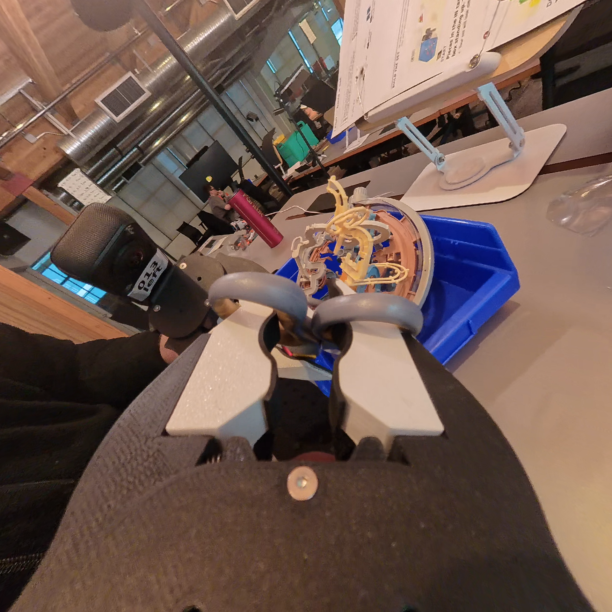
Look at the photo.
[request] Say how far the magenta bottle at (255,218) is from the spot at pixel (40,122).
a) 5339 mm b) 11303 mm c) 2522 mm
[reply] a)
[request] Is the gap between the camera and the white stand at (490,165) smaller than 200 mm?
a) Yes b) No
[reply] b)
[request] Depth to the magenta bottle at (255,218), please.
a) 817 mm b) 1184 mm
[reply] a)
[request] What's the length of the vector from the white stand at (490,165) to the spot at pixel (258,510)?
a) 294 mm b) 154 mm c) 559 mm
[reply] c)
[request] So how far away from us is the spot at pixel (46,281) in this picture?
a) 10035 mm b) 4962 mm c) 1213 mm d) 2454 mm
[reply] b)
